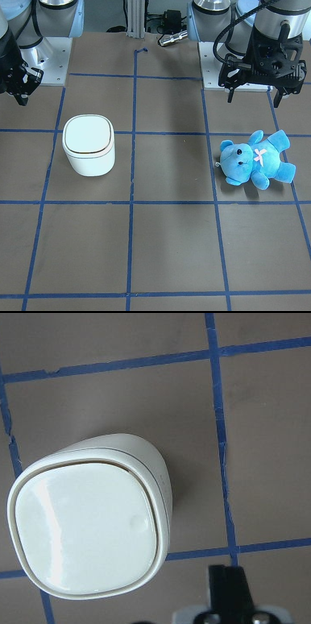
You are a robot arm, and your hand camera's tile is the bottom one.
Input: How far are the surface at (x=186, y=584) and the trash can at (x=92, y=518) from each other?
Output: 0.212 meters.
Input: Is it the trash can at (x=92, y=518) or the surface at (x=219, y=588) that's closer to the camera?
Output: The surface at (x=219, y=588).
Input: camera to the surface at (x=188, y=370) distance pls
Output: 0.413 meters.
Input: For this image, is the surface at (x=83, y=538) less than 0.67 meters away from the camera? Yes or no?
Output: Yes.
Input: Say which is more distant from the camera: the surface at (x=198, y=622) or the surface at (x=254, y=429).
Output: The surface at (x=254, y=429).
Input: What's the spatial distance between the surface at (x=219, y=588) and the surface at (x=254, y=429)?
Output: 0.313 meters.
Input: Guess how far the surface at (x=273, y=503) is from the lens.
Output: 0.441 meters.
